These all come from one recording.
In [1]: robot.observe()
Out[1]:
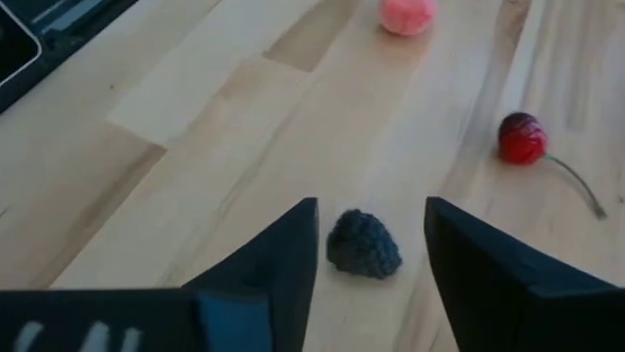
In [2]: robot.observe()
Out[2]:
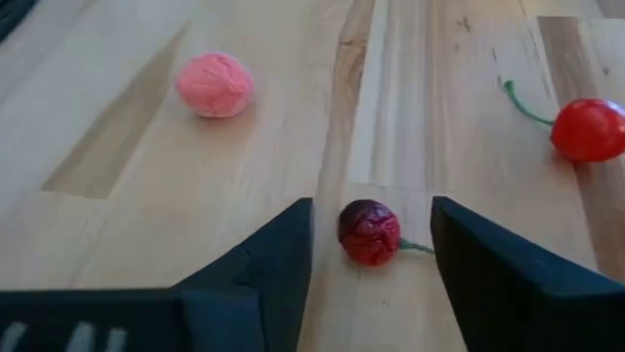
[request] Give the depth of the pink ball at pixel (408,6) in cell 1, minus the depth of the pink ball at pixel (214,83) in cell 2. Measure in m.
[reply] 0.038
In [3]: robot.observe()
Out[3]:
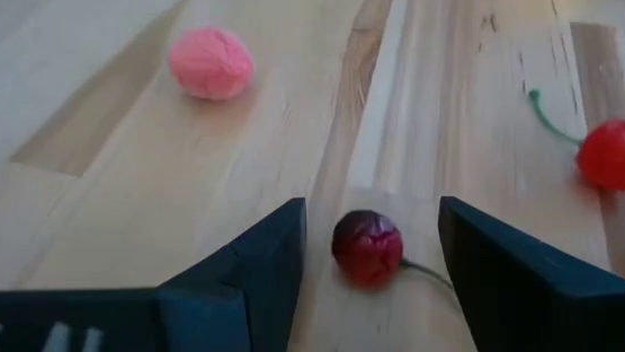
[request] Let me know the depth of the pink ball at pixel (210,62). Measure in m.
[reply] 0.132
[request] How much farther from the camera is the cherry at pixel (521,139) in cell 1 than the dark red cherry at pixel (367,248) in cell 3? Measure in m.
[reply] 0.048
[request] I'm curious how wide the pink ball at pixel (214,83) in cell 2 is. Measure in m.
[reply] 0.028
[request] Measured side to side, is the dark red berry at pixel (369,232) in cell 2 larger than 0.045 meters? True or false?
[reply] False
